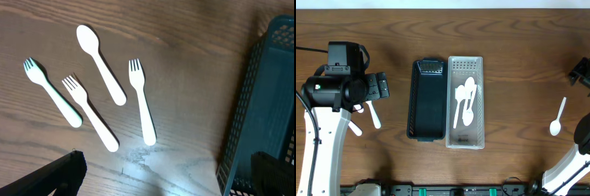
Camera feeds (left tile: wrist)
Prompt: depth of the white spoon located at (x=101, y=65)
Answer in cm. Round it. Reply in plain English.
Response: From the viewpoint of this photo, the white spoon located at (x=101, y=65) is 32 cm away.

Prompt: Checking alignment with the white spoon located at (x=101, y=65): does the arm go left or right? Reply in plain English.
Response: To grasp the white spoon located at (x=101, y=65), the jaws have to slide left.

